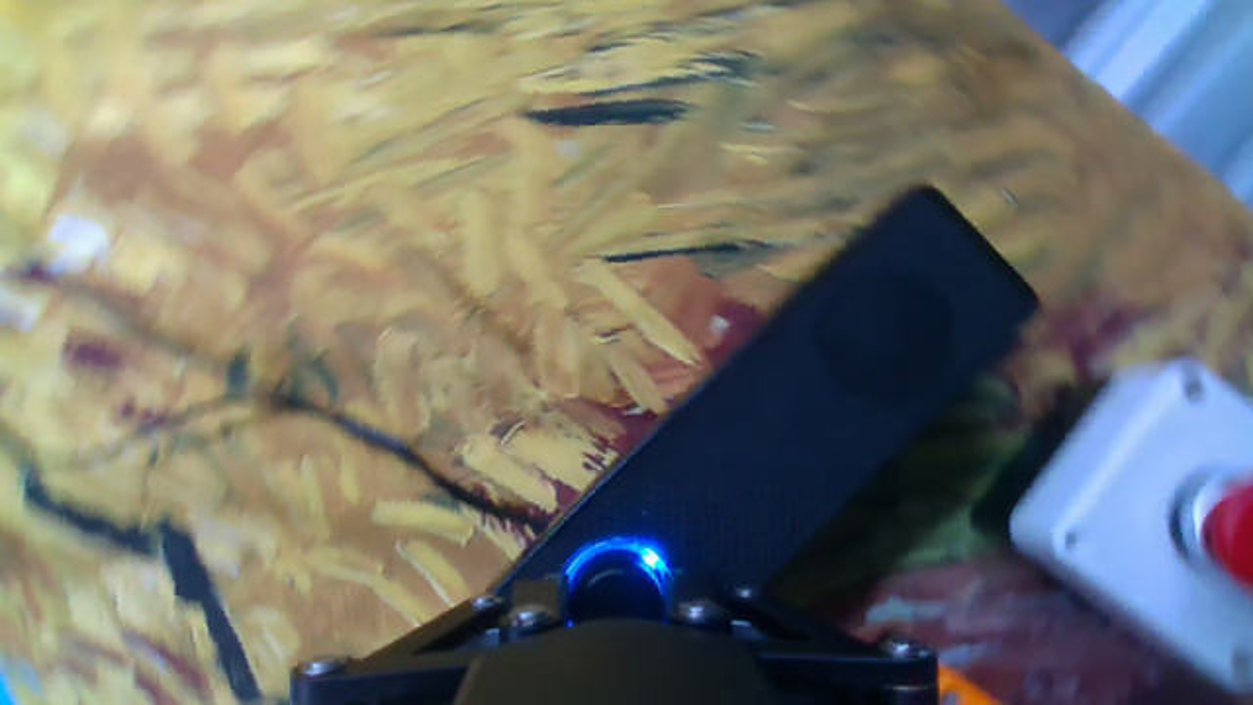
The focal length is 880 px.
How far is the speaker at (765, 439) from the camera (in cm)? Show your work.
True size ≈ 5.4 cm
Edge pixels: (708, 379), (835, 512)
Size in pixels = √((835 - 708)² + (512 - 379)²) = 184 px
Distance = focal length × true size / size in pixels = 880 × 5.4 / 184 = 25.8 cm
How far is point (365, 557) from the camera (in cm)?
31.1
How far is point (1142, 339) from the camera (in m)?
0.321
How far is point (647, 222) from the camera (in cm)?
32.2
